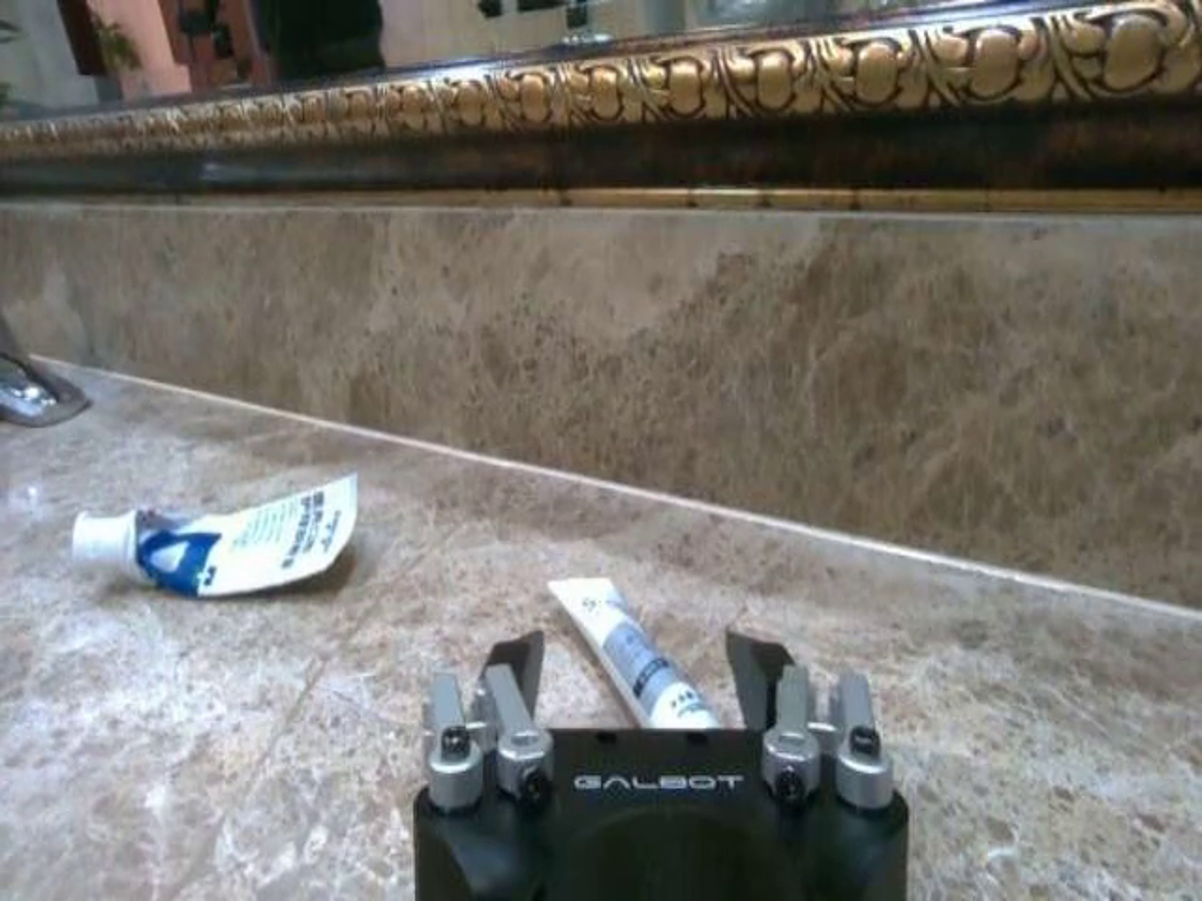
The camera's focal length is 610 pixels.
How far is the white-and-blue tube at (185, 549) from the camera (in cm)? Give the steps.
True size ≈ 14.6 cm
Opposite edges: (87, 564), (354, 526)
Size in the image = √((354 − 87)² + (564 − 526)²) = 270 px
Depth = focal length × true size ÷ size in the image = 610 × 14.6 ÷ 270 = 33.0 cm
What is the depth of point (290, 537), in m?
0.340
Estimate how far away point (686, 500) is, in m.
0.352
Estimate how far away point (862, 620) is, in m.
0.275
